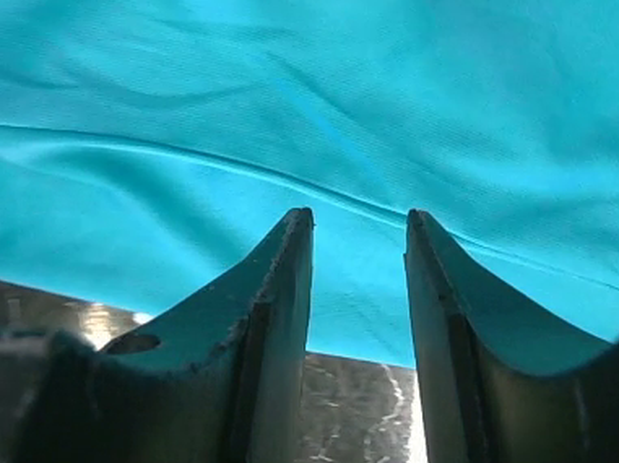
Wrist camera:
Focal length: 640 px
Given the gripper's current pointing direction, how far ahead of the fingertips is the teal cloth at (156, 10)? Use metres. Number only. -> 0.08
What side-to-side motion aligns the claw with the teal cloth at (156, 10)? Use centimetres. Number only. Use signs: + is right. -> -6
